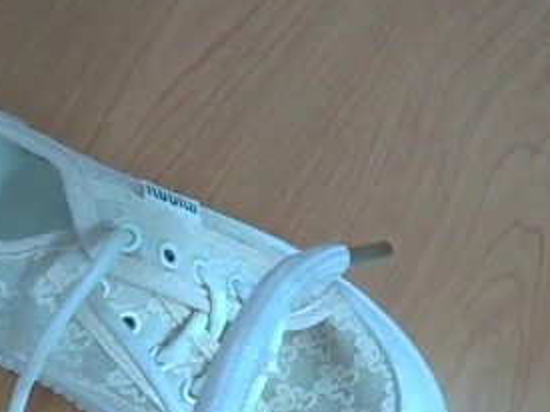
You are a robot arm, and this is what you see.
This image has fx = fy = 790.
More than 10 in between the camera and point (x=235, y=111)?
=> yes
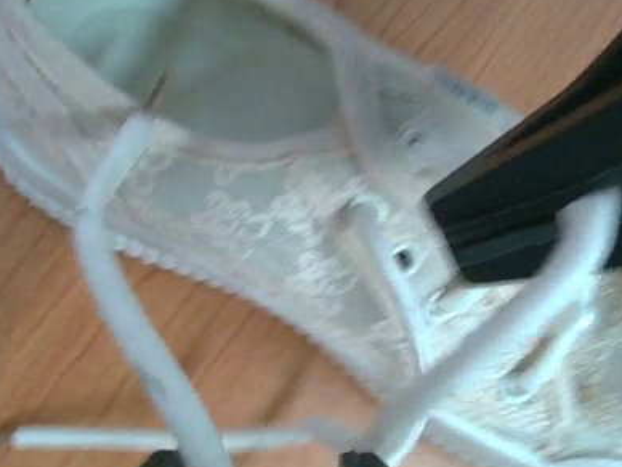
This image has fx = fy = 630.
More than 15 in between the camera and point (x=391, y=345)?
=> no
